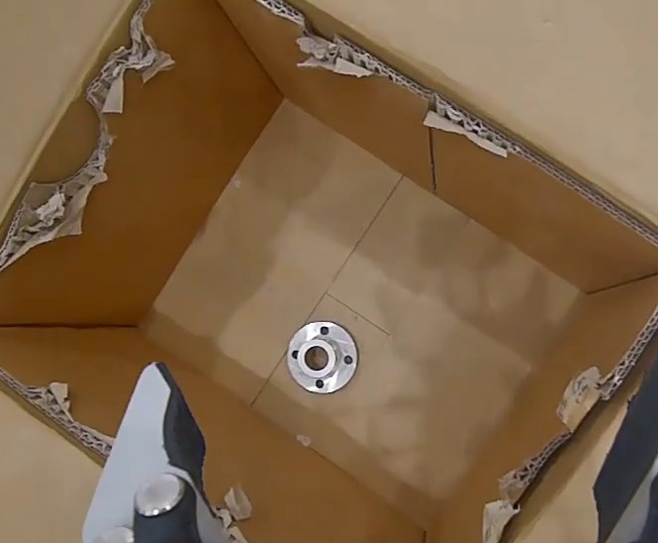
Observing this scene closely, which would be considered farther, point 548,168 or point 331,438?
point 331,438

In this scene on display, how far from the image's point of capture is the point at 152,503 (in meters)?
0.084

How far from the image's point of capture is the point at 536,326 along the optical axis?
0.346 meters

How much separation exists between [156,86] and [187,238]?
13.8cm

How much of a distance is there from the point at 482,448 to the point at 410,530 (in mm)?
80

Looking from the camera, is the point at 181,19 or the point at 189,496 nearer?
the point at 189,496

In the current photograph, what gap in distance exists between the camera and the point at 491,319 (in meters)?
0.355

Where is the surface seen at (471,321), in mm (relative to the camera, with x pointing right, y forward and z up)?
(106, 359, -45)

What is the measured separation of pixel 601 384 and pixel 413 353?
0.588 feet

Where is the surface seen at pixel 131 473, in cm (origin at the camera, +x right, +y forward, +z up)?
(-3.8, 9.5, -3.9)

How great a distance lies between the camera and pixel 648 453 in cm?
7.3

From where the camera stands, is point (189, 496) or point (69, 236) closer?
point (189, 496)

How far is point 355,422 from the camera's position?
371 mm

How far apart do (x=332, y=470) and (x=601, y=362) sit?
22.4 cm

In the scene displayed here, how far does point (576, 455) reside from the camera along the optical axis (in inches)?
7.76

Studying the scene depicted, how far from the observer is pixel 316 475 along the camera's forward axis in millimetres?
340

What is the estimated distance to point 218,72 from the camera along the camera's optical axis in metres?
0.338
